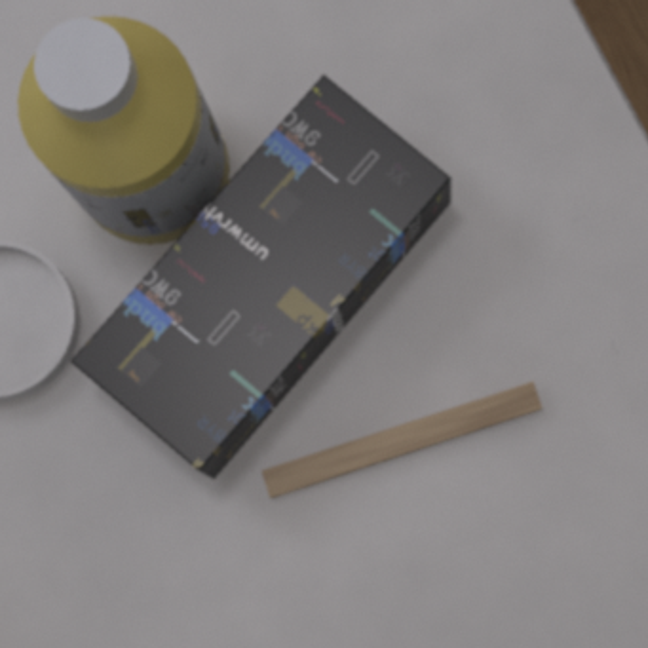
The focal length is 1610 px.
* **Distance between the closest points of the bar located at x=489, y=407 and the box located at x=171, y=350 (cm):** 1.2
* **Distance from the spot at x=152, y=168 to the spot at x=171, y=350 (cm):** 7.3
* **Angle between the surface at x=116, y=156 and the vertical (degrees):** 34
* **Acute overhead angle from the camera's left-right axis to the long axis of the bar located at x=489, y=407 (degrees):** 18
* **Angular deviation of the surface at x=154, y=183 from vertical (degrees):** 1
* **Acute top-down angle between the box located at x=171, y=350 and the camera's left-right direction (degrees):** 49
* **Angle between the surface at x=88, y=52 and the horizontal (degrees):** 0
